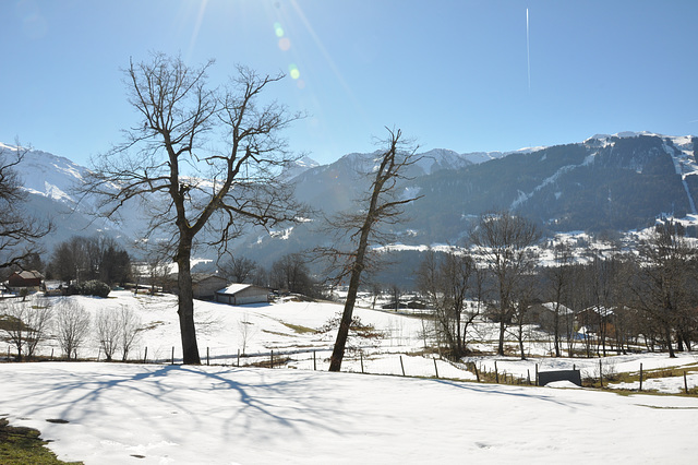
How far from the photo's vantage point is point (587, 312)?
2694 inches

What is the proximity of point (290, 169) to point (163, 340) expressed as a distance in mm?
38713

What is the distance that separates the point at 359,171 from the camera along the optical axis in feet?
55.5

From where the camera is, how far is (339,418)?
7.01 meters

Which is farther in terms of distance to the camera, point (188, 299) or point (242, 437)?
point (188, 299)

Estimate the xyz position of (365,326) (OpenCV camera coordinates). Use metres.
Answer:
(0.72, 4.03, 16.31)

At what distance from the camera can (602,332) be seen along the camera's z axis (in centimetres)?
4956

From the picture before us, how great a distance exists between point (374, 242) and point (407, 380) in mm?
6714

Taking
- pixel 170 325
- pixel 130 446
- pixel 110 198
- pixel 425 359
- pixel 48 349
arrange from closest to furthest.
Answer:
pixel 130 446 < pixel 110 198 < pixel 425 359 < pixel 48 349 < pixel 170 325

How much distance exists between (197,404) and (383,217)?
428 inches

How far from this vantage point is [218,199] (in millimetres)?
14398

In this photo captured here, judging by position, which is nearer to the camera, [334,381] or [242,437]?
[242,437]

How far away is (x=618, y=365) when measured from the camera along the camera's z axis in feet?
106

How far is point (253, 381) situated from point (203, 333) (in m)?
43.2

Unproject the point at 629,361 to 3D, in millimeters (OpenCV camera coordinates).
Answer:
(24963, 11488, 33938)

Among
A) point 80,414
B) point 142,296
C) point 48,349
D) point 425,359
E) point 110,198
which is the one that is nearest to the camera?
point 80,414

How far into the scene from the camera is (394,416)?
732cm

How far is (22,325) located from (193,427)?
40.5 meters

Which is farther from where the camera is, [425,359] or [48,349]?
[48,349]

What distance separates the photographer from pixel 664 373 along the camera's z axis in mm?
24734

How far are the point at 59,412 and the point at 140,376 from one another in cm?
395

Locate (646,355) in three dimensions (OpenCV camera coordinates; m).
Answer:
(30.45, 12.57, 39.12)

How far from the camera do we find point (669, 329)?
38156mm
